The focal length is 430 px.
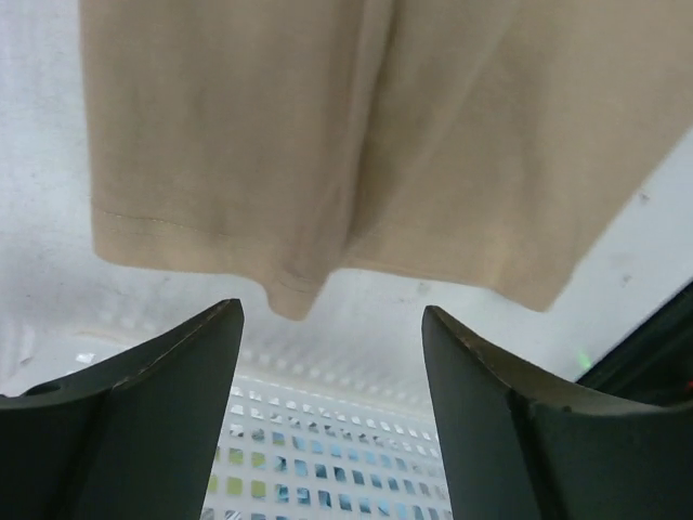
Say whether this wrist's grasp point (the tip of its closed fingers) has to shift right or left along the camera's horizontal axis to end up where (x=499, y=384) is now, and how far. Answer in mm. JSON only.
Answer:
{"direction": "right", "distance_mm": 34}

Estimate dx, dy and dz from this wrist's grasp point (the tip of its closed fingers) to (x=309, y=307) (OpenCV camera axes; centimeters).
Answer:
(-1.3, 0.4, 6.6)

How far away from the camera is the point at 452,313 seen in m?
0.225

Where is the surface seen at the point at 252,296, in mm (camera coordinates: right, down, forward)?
(-44, 15, 207)

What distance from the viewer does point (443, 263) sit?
20.2cm

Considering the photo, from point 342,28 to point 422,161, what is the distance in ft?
0.187

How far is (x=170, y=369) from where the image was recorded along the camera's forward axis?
0.304ft

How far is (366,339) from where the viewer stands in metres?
0.235

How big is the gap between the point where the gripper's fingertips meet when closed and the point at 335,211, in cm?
4.9

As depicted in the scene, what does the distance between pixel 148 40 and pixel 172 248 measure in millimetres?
84

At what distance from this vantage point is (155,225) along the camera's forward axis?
6.96 inches

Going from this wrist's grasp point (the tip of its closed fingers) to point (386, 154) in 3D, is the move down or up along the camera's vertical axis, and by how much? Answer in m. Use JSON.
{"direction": "up", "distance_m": 0.059}

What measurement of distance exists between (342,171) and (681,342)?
229 mm

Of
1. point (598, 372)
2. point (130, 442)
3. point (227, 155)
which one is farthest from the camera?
point (598, 372)

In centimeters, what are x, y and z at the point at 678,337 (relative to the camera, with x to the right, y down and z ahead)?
(19.5, 4.2, 24.5)

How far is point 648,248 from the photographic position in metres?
0.204

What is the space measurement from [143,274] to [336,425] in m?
0.138

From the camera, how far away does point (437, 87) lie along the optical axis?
148 millimetres

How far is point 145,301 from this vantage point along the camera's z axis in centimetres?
20.5

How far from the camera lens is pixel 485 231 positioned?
191 millimetres

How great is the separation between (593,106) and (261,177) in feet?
0.418

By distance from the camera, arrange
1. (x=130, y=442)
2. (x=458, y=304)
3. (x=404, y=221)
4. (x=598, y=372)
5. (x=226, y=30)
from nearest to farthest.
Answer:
(x=130, y=442) < (x=226, y=30) < (x=404, y=221) < (x=458, y=304) < (x=598, y=372)

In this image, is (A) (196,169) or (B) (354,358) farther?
(B) (354,358)

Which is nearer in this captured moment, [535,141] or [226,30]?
[226,30]

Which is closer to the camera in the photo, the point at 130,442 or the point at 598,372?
the point at 130,442

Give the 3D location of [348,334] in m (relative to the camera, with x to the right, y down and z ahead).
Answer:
(0.002, 0.037, 0.231)

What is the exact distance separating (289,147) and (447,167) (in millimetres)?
62
